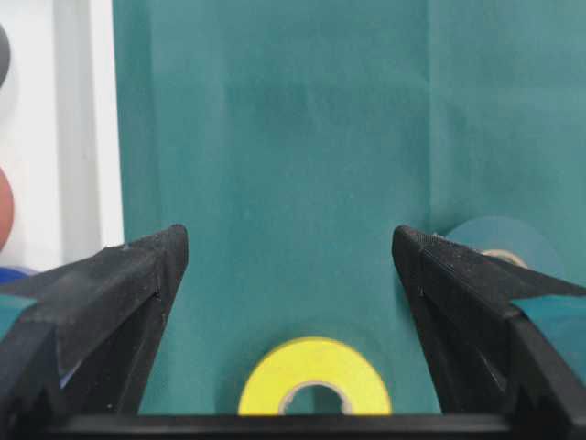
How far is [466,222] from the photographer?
295 mm

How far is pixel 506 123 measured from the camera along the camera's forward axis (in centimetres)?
31.8

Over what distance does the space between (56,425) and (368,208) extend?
0.24m

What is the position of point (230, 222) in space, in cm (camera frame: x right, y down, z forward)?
(-2.9, 0.4, 30.9)

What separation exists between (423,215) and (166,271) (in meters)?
0.20

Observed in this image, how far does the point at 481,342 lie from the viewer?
0.366 feet

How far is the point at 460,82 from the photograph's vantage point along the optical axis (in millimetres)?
319

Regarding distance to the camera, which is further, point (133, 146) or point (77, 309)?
point (133, 146)

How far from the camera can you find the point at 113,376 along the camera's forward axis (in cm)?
12.8

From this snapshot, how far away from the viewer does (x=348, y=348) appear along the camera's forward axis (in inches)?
11.30

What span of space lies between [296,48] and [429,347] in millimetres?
220

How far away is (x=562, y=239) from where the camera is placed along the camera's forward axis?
31.2 centimetres

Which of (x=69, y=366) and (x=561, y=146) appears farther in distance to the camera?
(x=561, y=146)

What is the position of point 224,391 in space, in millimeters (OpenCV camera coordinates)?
(-31, 91, 301)

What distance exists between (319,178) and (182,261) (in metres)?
0.16

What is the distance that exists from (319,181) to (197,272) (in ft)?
0.27

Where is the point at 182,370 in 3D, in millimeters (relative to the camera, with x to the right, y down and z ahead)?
(-53, 80, 302)

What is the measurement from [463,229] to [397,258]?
145 millimetres

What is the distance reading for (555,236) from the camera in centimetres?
31.2

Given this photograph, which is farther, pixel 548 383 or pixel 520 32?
pixel 520 32

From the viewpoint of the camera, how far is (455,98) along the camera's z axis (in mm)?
318
